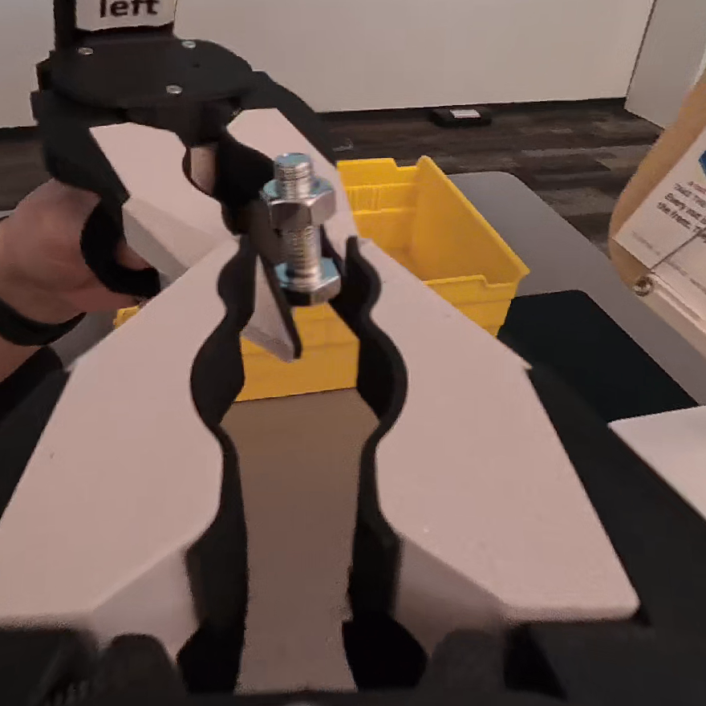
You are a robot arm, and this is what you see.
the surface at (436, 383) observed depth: 94 millimetres.
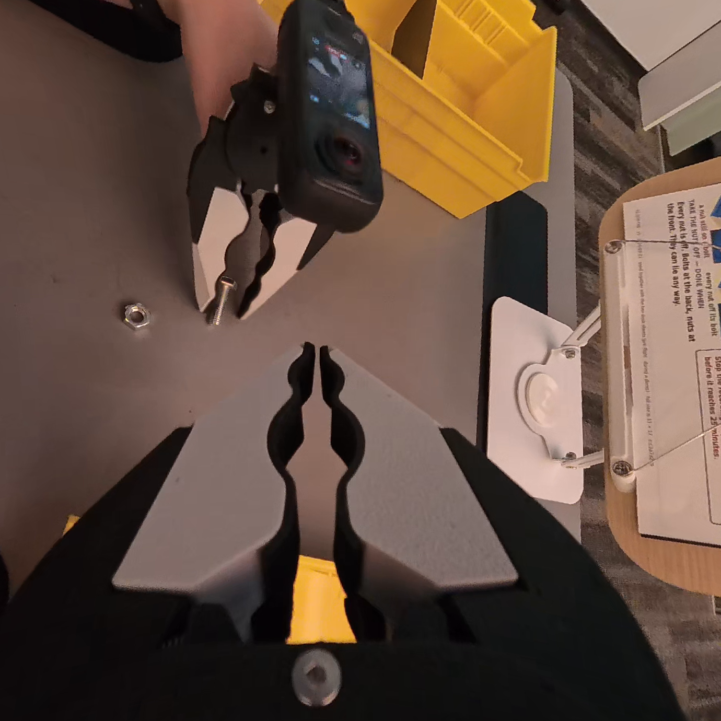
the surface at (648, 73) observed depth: 3032 millimetres.
